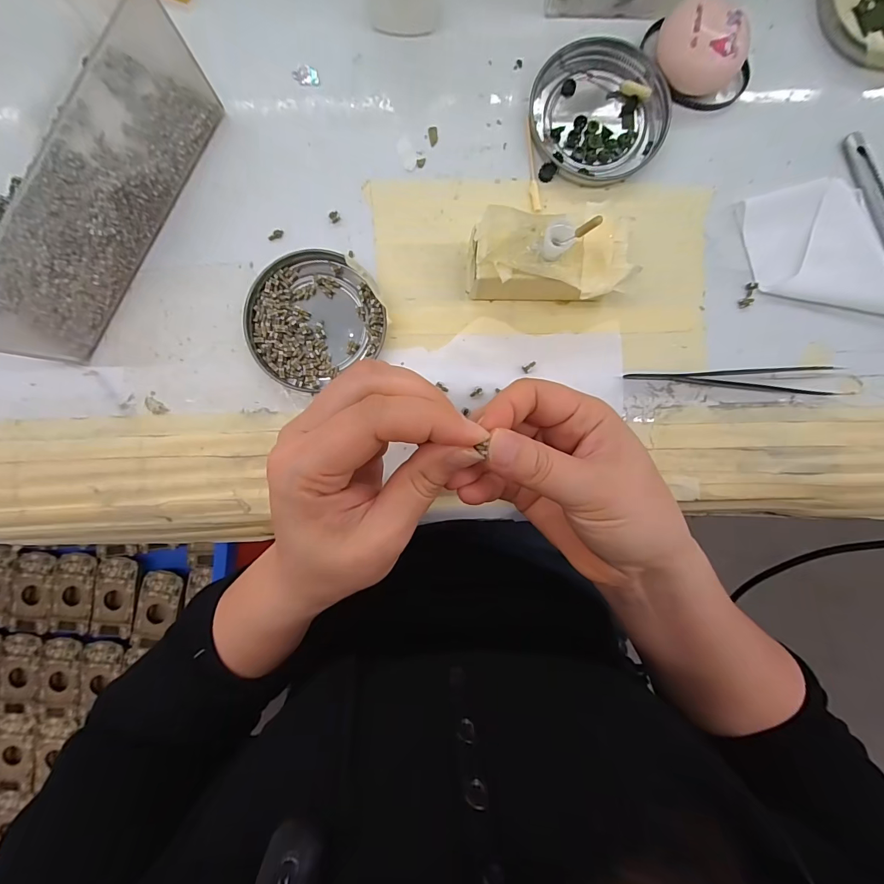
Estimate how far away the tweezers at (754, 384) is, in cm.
24.4
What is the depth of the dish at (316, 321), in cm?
23.8
